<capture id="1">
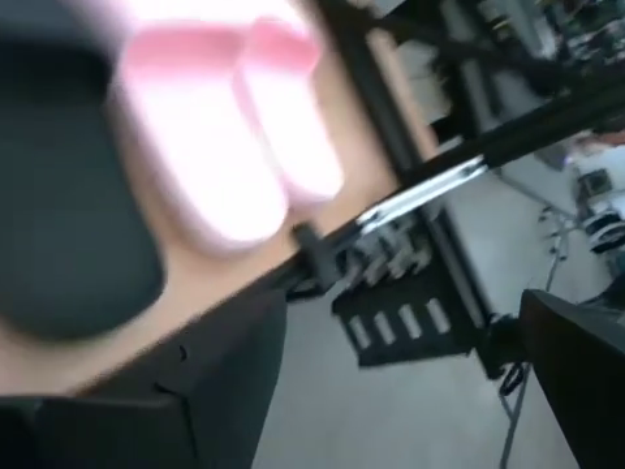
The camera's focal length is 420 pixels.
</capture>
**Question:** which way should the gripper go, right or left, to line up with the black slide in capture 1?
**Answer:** left

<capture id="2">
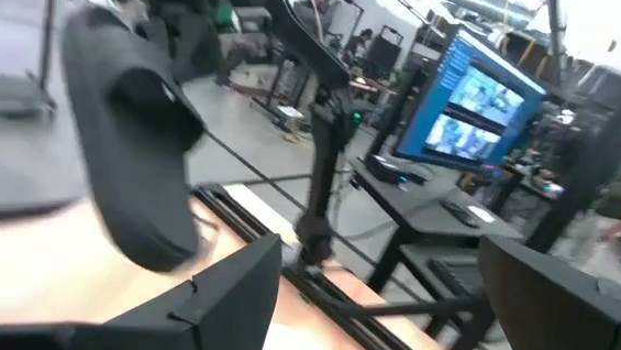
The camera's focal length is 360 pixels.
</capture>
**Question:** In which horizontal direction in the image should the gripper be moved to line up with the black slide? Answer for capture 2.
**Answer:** left

